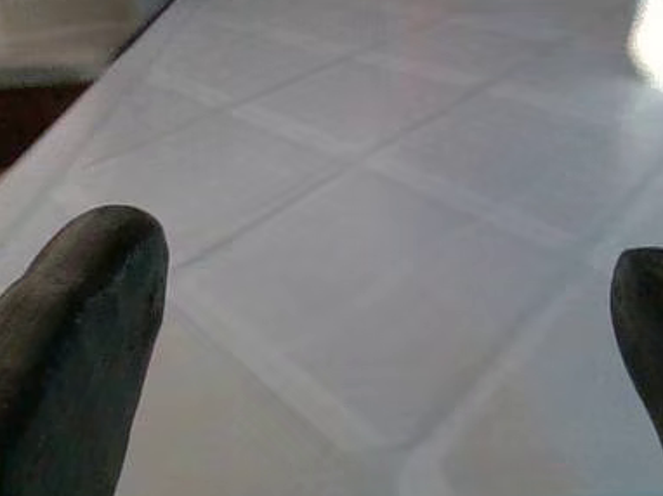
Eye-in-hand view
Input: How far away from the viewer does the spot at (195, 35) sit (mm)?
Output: Approximately 536 millimetres.
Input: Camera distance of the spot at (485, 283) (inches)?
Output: Approximately 9.1 inches.
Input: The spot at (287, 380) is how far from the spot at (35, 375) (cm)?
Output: Approximately 13.9 centimetres.
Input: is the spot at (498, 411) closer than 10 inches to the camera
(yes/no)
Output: Yes.
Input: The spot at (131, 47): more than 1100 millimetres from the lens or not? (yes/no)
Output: No.
